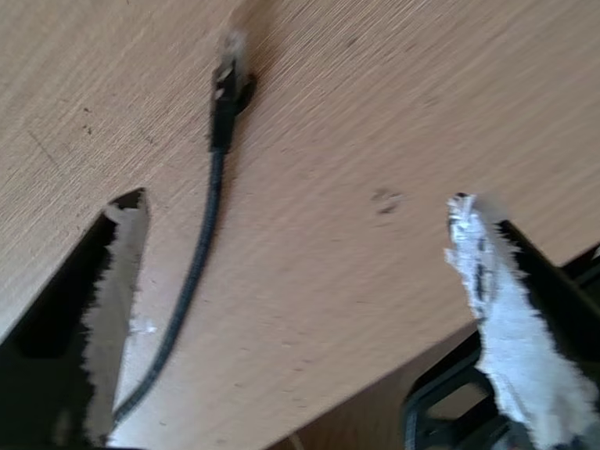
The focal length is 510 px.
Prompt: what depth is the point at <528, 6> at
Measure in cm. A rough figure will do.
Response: 18

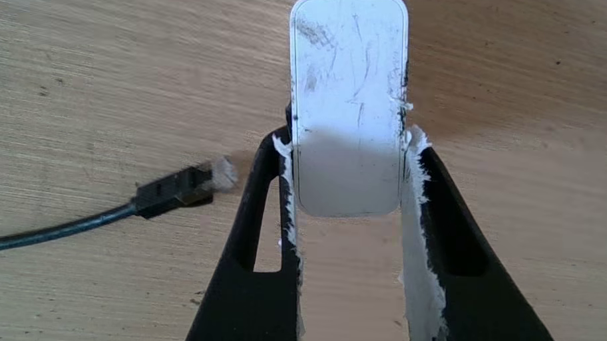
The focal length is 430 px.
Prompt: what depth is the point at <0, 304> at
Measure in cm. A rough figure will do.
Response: 21

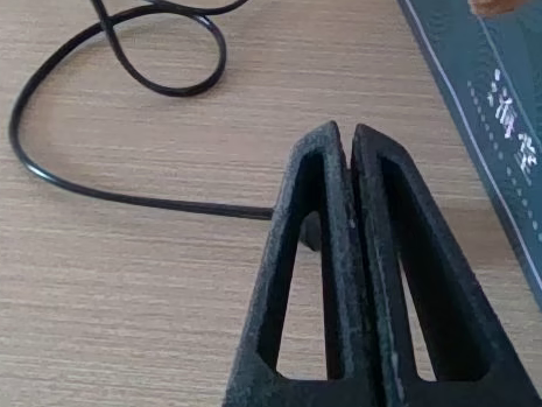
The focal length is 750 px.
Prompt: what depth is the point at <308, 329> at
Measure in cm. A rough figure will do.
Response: 25

